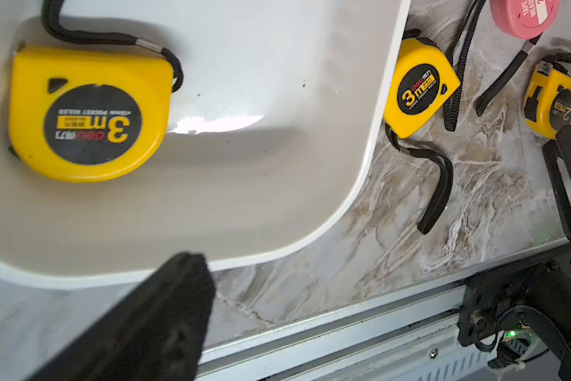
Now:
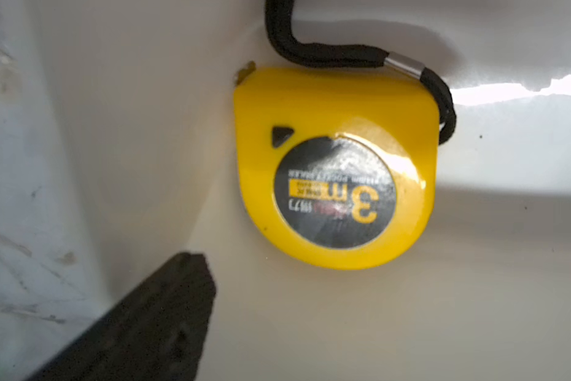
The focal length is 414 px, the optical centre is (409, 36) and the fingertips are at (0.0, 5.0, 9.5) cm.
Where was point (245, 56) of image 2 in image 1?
[20, 37]
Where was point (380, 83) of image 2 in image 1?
[133, 54]
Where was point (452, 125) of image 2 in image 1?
[181, 81]
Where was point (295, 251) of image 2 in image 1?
[54, 171]
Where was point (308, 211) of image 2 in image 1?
[72, 138]
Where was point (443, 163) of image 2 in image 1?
[174, 107]
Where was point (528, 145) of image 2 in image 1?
[228, 99]
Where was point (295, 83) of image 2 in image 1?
[67, 52]
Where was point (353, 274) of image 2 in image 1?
[101, 190]
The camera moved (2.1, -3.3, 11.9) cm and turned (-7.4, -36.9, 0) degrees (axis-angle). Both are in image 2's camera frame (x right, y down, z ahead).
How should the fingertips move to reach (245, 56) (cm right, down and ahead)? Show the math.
In image 1: (20, 37)
Lens distortion: small
With the camera's turn undone = (20, 37) rotated by (7.4, 36.9, 0) degrees = (362, -11)
Disparity in x = 362 − 245 = 117 px
Pixels from centre = 362 − 409 = -47 px
Depth = (focal length × move right − pixels from centre × move ahead) ÷ disparity = (414 × 2.1 − (-47) × 11.9) ÷ 117 = (869.4 − (-559.3)) ÷ 117 = 1428.7 ÷ 117 = 12.2 cm
Right of the camera = (x − centre x) × depth ÷ focal length = (245 − 409) × 12.2 ÷ 414 = -4.8 cm
Down from the camera = (y − centre y) × depth ÷ focal length = (56 − 36) × 12.2 ÷ 414 = 0.6 cm
Offset = (right, down, depth) − fingertips = (-4.8, 0.6, 12.2) − (0.0, 5.0, 9.5) = (-4.8, -4.4, 2.7) cm
Is that point where the fingertips would close? no
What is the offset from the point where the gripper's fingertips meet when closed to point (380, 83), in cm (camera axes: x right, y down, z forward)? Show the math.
In image 1: (133, 54)
Lens distortion: small
With the camera's turn undone = (133, 54) rotated by (7.4, 36.9, 0) degrees = (432, 0)
Disparity in y = 0 − 83 = -83 px
Pixels from centre = 0 − 36 = -36 px
Depth = (focal length × move down − pixels from centre × move ahead) ÷ disparity = (414 × (-3.3) − (-36) × 11.9) ÷ (-83) = (-1366.2 − (-428.4)) ÷ (-83) = -937.8 ÷ (-83) = 11.3 cm
Right of the camera = (x − centre x) × depth ÷ focal length = (380 − 409) × 11.3 ÷ 414 = -0.8 cm
Down from the camera = (y − centre y) × depth ÷ focal length = (83 − 36) × 11.3 ÷ 414 = 1.3 cm
Offset = (right, down, depth) − fingertips = (-0.8, 1.3, 11.3) − (0.0, 5.0, 9.5) = (-0.8, -3.7, 1.8) cm
Is that point where the fingertips would close? no
